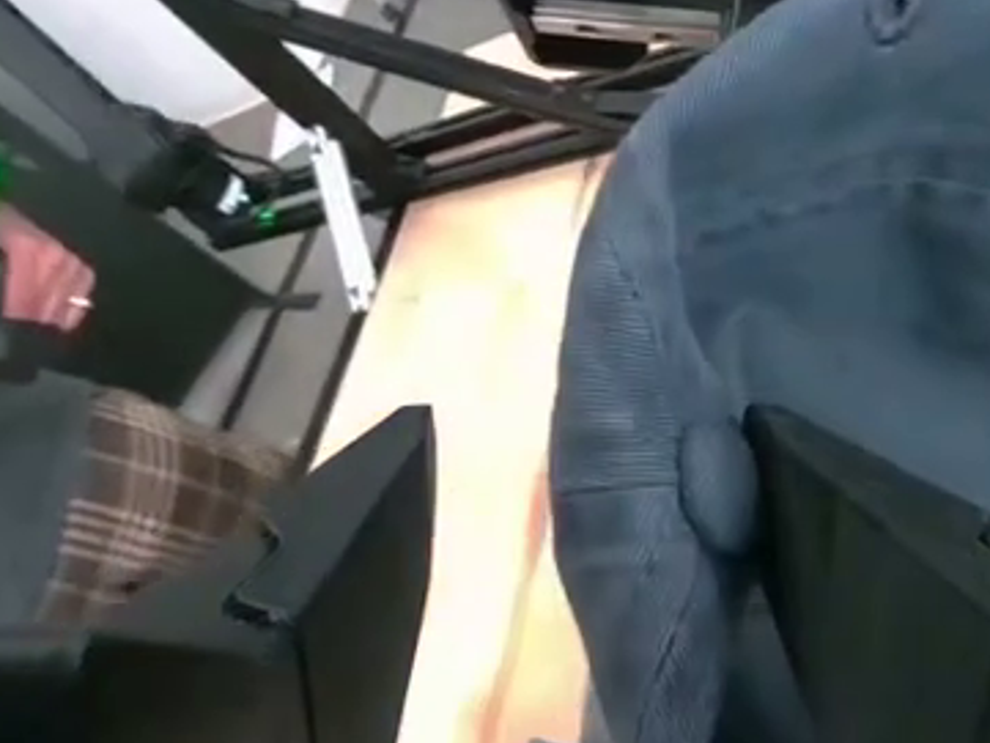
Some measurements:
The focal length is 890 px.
Give the horizontal offset in the image from the fingertips to the cloth near (889, 239).
(A) 3.9 centimeters to the left
(B) 3.9 centimeters to the right
B
up or down, gripper frame, gripper line to the cloth near (889, 239), how far
Measure in cm.
2.0 centimeters up
how far ahead of the gripper tips is the cloth near (889, 239) along its axis
Measure in cm.
1.7 centimeters
